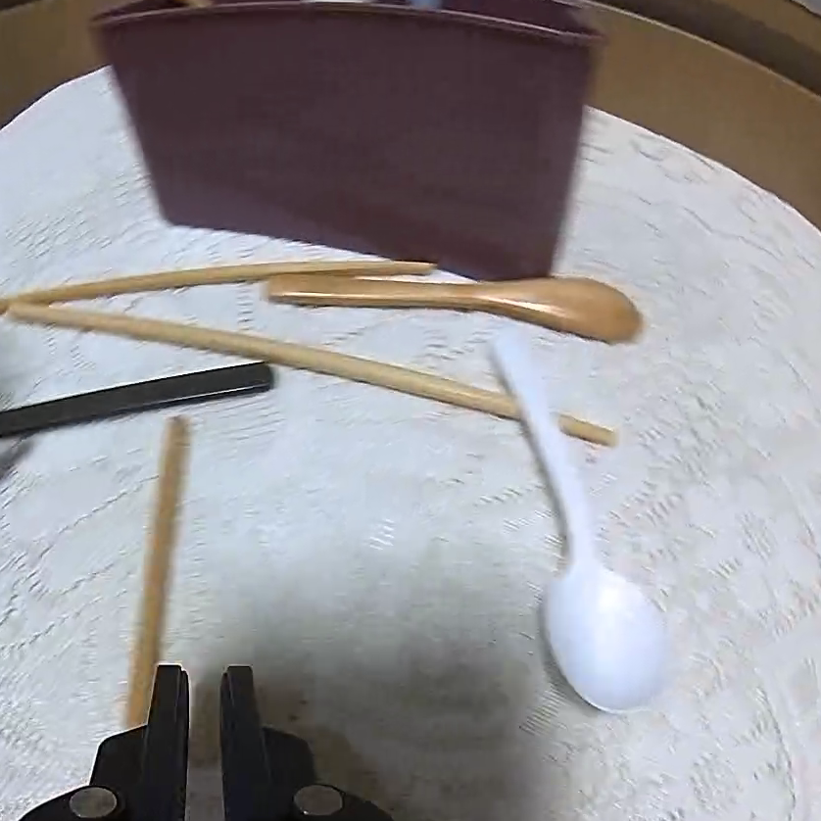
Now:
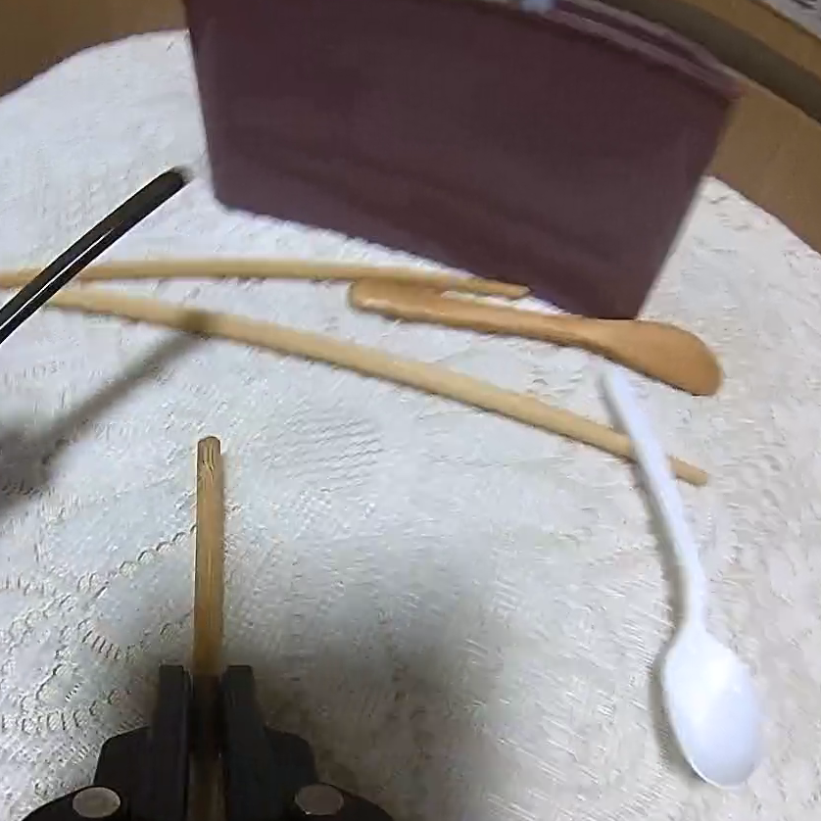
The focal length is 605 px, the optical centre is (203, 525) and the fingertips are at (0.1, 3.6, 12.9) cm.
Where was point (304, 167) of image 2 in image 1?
[224, 179]
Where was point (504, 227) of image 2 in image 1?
[408, 210]
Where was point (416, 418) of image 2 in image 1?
[314, 391]
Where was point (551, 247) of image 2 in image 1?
[454, 222]
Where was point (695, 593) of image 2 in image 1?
[581, 527]
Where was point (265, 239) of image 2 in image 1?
[198, 248]
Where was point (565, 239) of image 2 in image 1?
[460, 210]
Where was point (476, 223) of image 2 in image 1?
[384, 210]
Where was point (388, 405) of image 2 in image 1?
[289, 383]
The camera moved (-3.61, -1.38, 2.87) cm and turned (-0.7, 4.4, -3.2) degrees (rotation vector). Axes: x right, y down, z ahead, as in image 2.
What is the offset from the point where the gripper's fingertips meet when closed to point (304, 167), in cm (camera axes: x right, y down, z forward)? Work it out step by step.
Same point in image 1: (224, 179)
Lens distortion: too large to triangulate
Depth ~ 18.8 cm
Right of the camera ~ 3.6 cm
Down from the camera ~ -12.9 cm
Offset = (right, down, depth) - fingertips = (3.6, -12.9, 18.8) - (0.1, 3.6, 12.9) = (3.5, -16.5, 5.9) cm
If I closed now, would that point be between the fingertips? no
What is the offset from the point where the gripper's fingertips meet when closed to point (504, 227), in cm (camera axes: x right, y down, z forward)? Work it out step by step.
Same point in image 1: (408, 210)
Lens distortion: too large to triangulate
Depth ~ 16.6 cm
Right of the camera ~ 10.1 cm
Down from the camera ~ -10.0 cm
Offset = (right, down, depth) - fingertips = (10.1, -10.0, 16.6) - (0.1, 3.6, 12.9) = (10.0, -13.6, 3.7) cm
If I closed now, would that point be between the fingertips? no
